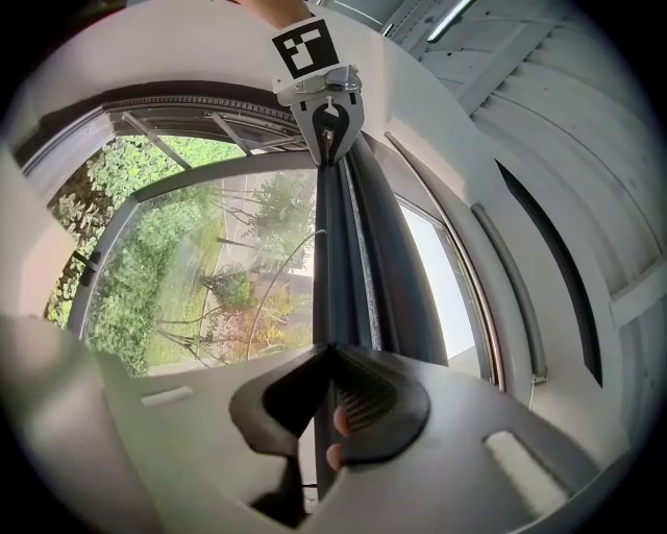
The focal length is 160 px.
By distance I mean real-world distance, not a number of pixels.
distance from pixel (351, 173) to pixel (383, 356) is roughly 22.7 cm
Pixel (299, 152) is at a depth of 36.4 cm.
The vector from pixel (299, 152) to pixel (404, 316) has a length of 44.5 cm.
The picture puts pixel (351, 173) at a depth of 21.0 cm.
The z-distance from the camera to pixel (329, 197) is 17.5 cm.
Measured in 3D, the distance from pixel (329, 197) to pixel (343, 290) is 11.0 cm.
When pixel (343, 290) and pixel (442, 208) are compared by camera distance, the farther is pixel (442, 208).
